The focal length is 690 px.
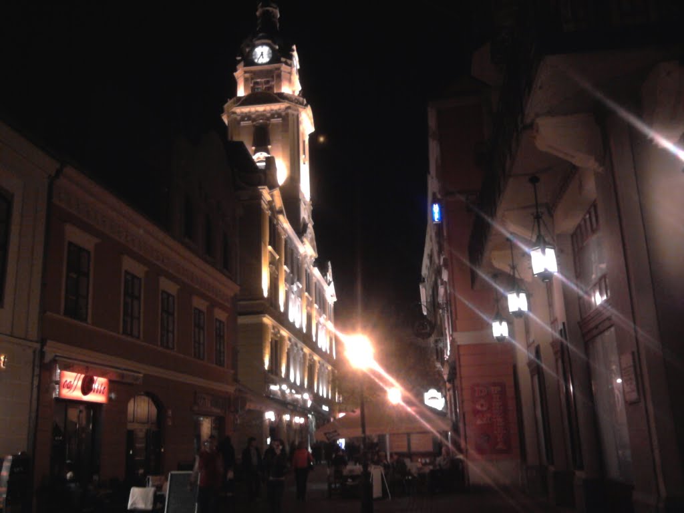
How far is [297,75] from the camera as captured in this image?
6412cm

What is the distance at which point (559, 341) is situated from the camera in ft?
46.7

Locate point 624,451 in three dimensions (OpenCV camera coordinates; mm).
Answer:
(4472, 3096, 10953)

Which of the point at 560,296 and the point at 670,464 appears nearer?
the point at 670,464

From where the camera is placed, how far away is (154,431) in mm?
20359

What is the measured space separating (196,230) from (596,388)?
54.2ft

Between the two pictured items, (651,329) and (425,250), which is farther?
(425,250)

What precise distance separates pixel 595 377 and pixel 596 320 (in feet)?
5.10

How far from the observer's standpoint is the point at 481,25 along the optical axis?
53.8 feet

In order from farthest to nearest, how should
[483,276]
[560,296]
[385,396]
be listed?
[385,396], [483,276], [560,296]

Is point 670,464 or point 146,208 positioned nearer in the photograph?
point 670,464

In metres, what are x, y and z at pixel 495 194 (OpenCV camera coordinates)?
(3.10, -1.25, 14.00)

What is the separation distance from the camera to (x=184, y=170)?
81.0ft

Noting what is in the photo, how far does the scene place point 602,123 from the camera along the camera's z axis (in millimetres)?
9086

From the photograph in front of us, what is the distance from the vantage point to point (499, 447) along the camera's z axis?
941 inches

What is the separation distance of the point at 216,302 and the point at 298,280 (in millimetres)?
24828

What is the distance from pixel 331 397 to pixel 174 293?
44.2m

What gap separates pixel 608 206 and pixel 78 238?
1227 cm

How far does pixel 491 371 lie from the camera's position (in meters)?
24.9

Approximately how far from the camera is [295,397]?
1789 inches

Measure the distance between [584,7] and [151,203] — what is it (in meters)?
17.0

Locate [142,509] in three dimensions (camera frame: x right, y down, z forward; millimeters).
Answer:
(-3702, 4695, 12836)

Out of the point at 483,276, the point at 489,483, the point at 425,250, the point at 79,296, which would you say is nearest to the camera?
the point at 79,296
